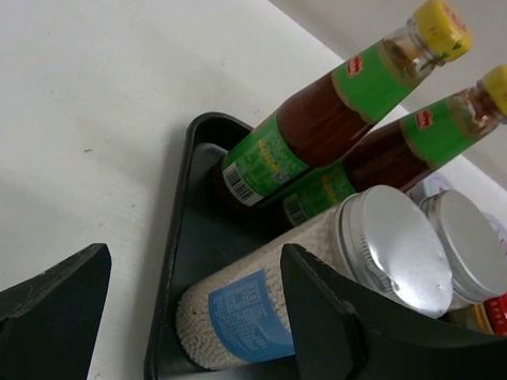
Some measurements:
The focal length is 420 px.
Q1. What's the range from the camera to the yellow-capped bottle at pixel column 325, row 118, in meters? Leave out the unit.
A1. 0.250

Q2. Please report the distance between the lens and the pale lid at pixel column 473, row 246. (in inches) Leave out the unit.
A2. 8.1

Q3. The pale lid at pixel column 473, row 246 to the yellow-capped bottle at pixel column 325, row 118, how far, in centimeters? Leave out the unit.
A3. 10.5

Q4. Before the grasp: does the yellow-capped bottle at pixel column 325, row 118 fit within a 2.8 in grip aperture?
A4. yes

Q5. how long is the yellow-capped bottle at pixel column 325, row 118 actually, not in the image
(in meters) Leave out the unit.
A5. 0.184

